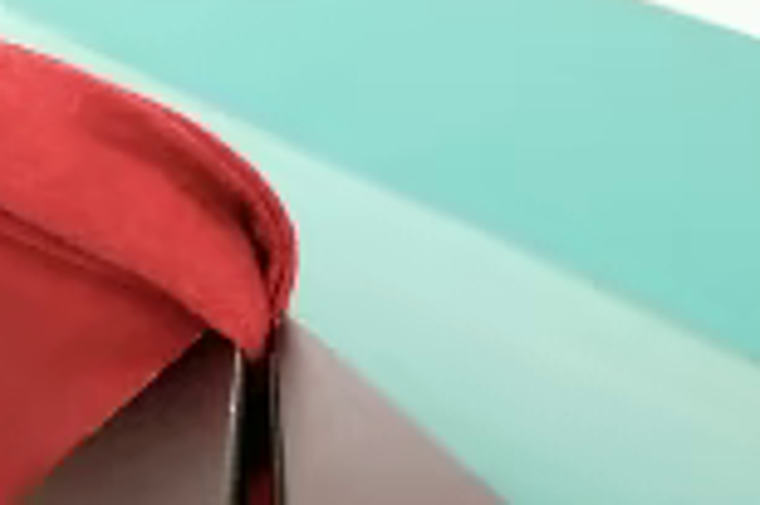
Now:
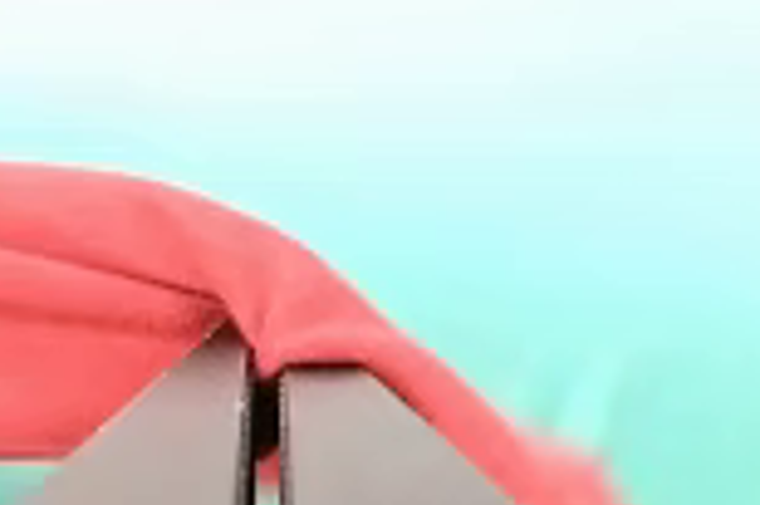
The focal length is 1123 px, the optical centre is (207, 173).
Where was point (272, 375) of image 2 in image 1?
on the gripper
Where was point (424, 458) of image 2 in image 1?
on the gripper
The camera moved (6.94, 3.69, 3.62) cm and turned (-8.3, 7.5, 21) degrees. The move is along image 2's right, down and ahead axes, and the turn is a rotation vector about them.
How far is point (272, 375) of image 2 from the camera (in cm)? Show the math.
Same point in image 1: it moves with the camera, so can't triangulate
Depth ≈ 14.9 cm
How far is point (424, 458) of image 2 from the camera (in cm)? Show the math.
Same point in image 1: it moves with the camera, so can't triangulate
Depth ≈ 11.9 cm
